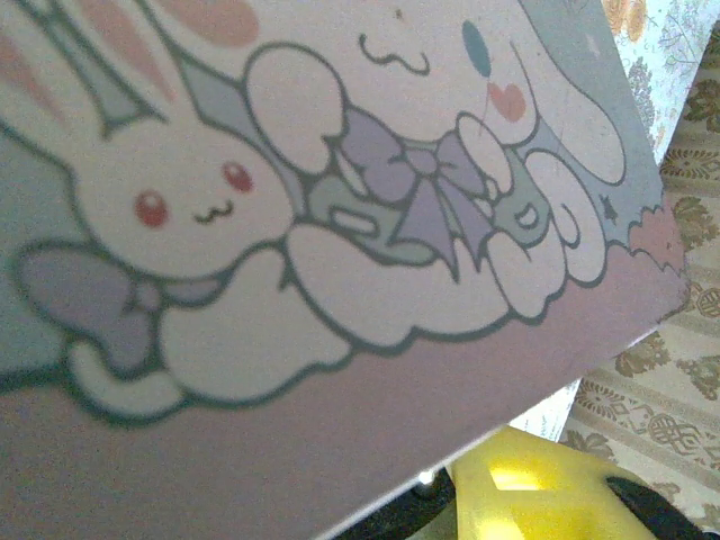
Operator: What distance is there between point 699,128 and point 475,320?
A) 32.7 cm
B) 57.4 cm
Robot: B
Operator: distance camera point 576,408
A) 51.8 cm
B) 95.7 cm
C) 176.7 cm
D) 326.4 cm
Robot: A
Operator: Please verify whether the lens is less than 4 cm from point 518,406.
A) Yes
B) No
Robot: B
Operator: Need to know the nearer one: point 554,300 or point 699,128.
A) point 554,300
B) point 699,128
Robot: A
